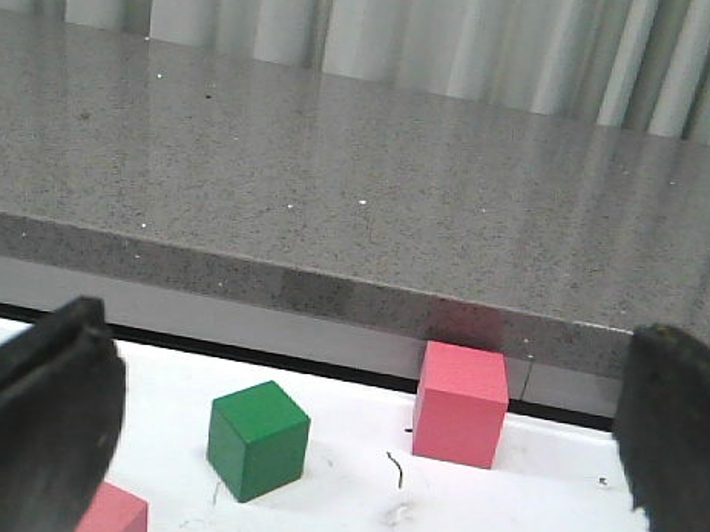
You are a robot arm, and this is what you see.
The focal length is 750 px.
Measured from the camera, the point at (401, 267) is 0.616 metres away.
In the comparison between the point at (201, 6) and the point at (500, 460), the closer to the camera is the point at (500, 460).
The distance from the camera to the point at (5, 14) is 1.160 metres.
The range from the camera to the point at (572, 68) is 1.120 metres.
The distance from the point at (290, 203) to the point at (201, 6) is 0.611 metres.
